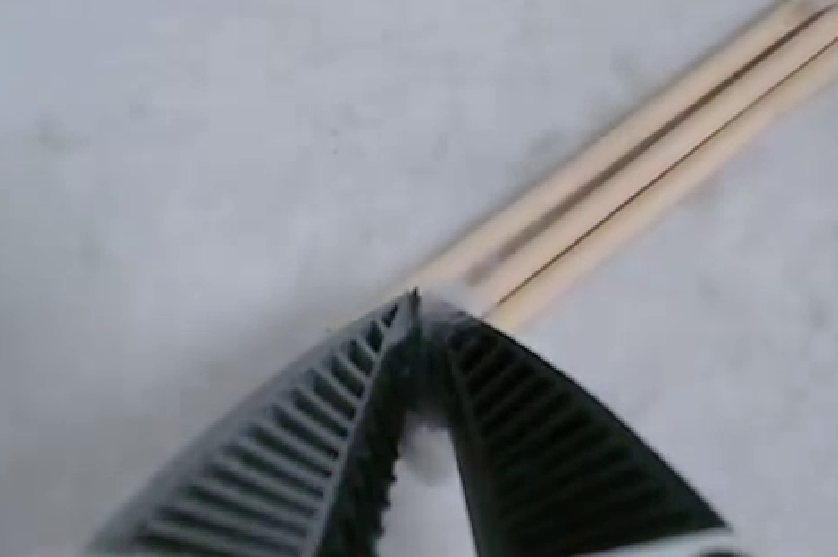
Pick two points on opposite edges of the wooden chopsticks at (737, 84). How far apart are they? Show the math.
True span ≈ 1.7 cm
Endpoints: (713, 52), (766, 124)
Span in pixels = √((766 - 713)² + (124 - 52)²) = 89 px
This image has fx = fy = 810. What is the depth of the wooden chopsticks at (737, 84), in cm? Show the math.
Distance = focal length · true span / span in pixels = 810 · 1.7 / 89 = 15.5 cm
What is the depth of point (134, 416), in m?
0.145
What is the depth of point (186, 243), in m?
0.155
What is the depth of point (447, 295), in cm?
14.5
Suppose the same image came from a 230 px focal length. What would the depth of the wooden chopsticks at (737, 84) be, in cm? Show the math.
Distance = focal length · true span / span in pixels = 230 · 1.7 / 89 = 4.4 cm
